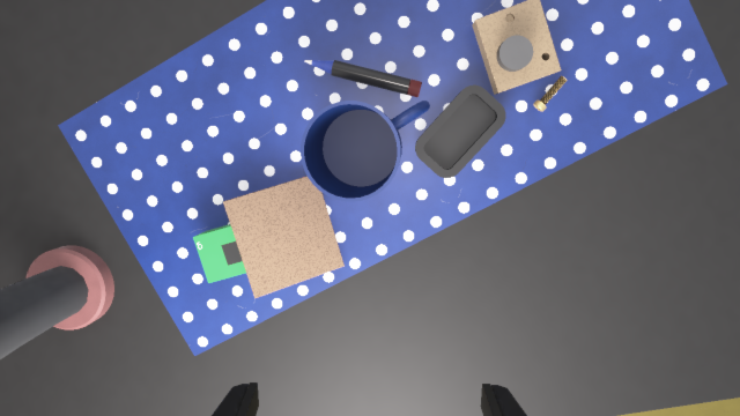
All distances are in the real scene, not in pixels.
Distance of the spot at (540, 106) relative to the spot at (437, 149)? 11cm
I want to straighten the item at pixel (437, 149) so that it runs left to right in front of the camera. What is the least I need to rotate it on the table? 48°
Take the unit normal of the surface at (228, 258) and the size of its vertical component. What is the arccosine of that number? 0°
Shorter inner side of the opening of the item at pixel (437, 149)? 4cm
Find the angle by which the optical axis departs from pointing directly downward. 9°
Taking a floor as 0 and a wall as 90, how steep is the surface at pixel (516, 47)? 0°
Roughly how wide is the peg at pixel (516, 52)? 3cm
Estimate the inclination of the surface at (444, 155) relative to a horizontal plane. 0°
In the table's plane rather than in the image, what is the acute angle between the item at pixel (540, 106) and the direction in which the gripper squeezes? 50°
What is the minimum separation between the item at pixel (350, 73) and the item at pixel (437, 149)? 3cm
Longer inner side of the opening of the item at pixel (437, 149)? 7cm
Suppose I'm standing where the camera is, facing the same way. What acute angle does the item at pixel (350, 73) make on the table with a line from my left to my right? 14°
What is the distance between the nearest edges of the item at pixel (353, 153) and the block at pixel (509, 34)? 7cm
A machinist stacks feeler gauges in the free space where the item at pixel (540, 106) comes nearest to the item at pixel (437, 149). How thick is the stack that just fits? 3cm
